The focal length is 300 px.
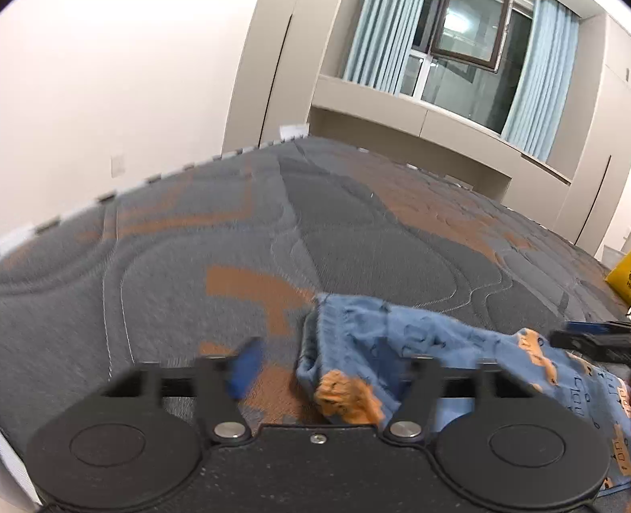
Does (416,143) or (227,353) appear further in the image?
(416,143)

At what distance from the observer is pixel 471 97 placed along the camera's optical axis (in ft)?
6.32

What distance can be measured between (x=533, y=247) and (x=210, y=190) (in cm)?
82.9

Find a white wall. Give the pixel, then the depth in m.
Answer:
(115, 75), 0.835 m

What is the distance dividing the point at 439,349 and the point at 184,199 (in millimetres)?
354

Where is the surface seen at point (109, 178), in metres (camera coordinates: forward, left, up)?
(1.051, 0.887, 0.349)

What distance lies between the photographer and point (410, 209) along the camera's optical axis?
0.62 m

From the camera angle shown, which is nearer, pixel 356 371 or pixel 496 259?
pixel 356 371

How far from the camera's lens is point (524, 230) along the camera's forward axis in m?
0.87

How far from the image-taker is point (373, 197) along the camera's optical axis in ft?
1.99

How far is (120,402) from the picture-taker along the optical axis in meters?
0.06

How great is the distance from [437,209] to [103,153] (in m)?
1.25

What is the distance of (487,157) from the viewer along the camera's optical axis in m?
1.52

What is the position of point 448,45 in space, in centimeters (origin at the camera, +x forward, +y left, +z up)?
(173.5, -100.6, 165.0)

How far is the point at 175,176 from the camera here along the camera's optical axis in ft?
1.48

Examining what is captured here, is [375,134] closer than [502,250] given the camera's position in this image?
No

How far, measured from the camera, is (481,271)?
43.0cm

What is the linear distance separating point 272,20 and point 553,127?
2101 millimetres
